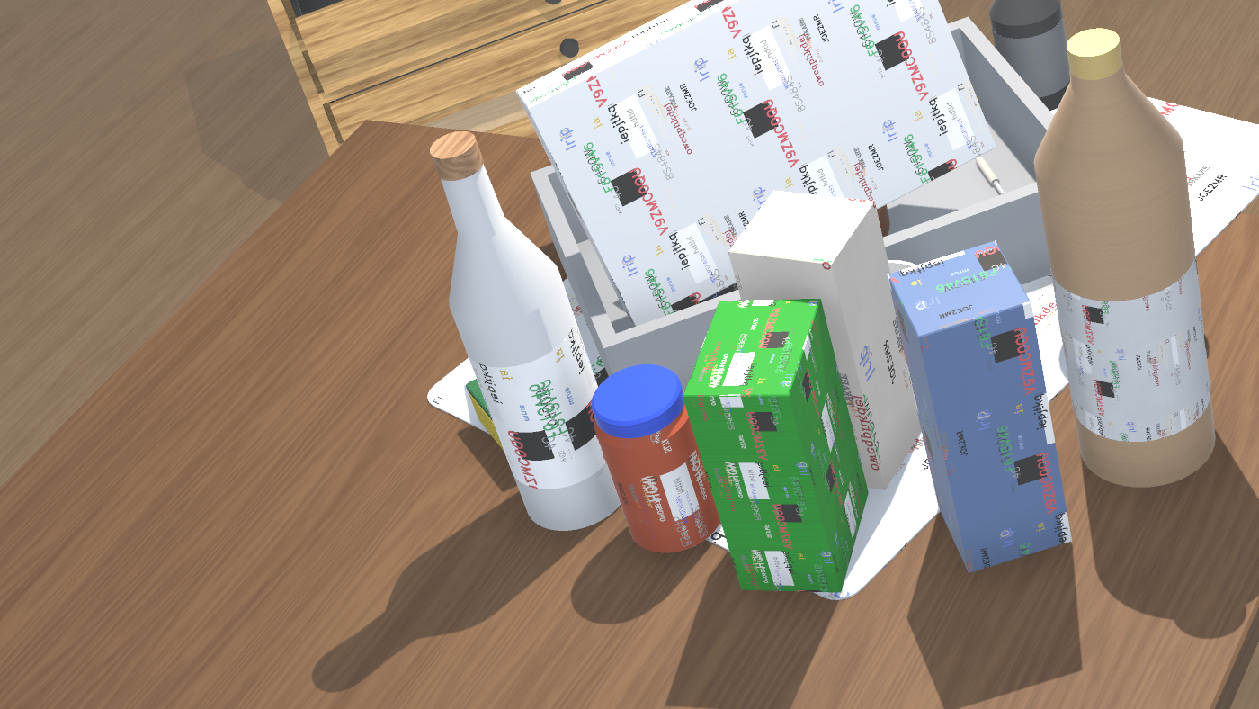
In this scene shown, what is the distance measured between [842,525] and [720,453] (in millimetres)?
110

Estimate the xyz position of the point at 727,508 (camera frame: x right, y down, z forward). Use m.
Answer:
(0.062, 0.098, 1.350)

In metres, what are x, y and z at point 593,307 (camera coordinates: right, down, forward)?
(-0.026, -0.034, 1.555)

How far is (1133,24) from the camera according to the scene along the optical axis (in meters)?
3.09

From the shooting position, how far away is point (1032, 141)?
5.366 feet

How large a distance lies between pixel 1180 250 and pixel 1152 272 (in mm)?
23

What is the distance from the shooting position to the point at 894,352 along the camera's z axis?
1419 mm

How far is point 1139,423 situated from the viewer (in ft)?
4.42

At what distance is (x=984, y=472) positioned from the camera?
1.31 m

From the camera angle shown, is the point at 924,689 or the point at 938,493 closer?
the point at 924,689

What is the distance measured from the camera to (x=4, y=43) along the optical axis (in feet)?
13.18

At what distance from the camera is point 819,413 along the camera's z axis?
1.33 m

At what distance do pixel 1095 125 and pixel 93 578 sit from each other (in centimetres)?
80.9

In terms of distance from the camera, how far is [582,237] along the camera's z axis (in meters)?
1.75

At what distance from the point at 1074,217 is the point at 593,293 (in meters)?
0.42

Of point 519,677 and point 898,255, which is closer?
point 519,677

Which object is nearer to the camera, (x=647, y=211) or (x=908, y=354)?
(x=908, y=354)

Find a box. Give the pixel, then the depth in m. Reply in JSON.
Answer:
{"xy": [746, 128], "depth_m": 1.516}
